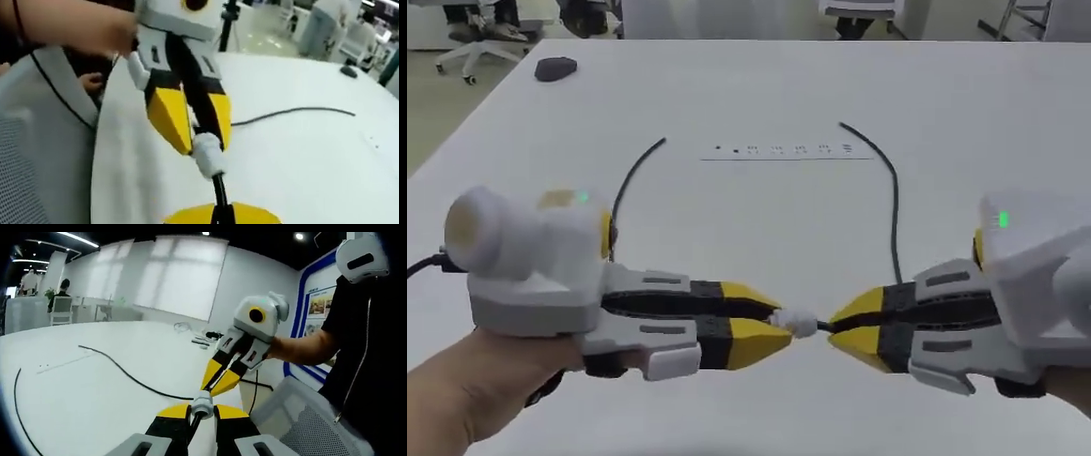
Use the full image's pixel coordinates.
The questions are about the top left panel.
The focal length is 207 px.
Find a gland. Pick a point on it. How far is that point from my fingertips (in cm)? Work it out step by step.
Where the fingertips would meet: at (219, 198), depth ≈ 12.5 cm
Gland: at (207, 154), depth ≈ 12.9 cm
Forward = object depth - fingertip depth = 12.9 - 12.5 = 0.4 cm
Right of the fingertips ≈ -0.8 cm
Down from the fingertips ≈ -3.0 cm
Total distance = sqrt(forward^2 + right^2 + down^2) = sqrt(0.4^2 + (-0.8)^2 + (-3.0)^2) = 3.1 cm
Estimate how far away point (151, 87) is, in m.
0.150
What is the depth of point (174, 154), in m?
0.308
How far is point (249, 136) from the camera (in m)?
0.372
